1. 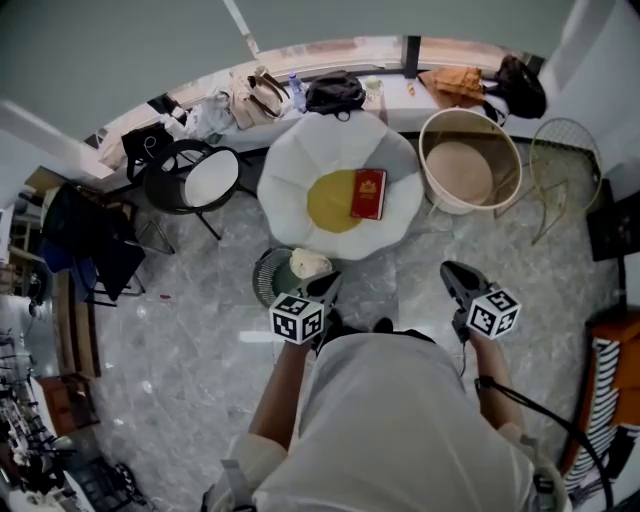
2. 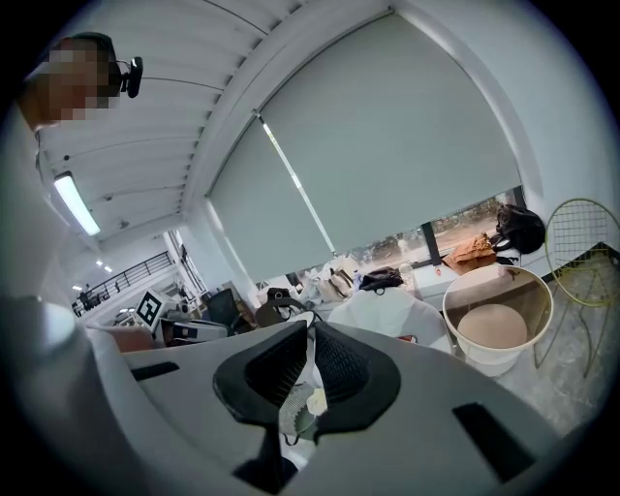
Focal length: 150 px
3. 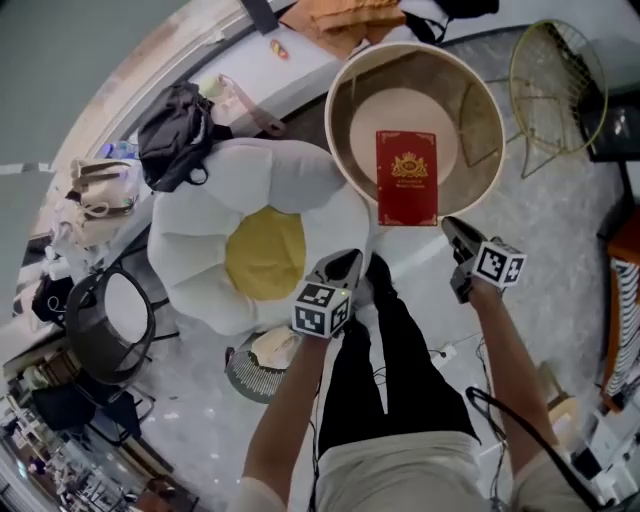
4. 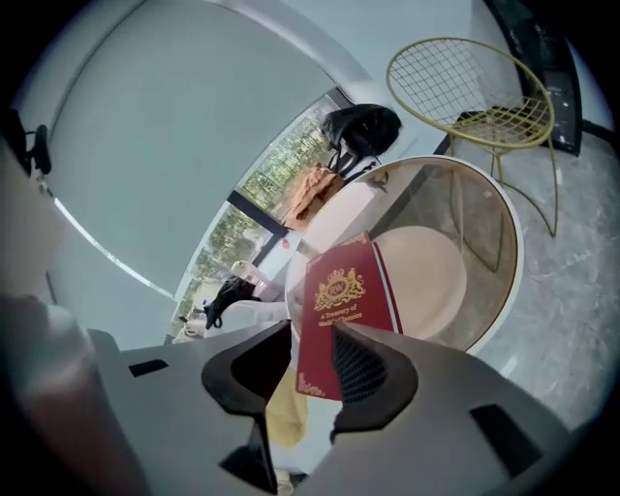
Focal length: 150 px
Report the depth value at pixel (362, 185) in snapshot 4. Roughly 0.54 m.
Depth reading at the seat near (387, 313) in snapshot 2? Estimated at 0.86 m.
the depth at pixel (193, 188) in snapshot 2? Depth: 1.94 m.
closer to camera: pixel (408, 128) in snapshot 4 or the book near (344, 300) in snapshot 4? That's the book near (344, 300) in snapshot 4.
